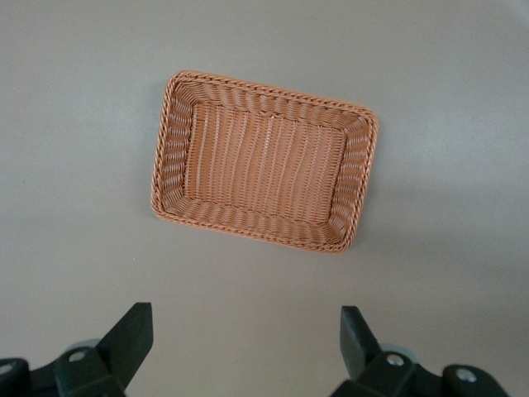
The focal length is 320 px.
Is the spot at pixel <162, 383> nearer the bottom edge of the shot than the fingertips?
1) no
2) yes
2
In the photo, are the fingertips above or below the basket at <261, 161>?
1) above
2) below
2
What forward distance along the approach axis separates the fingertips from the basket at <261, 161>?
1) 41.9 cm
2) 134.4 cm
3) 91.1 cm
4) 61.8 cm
1
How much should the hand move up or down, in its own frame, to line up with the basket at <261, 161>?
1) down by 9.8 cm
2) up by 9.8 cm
2
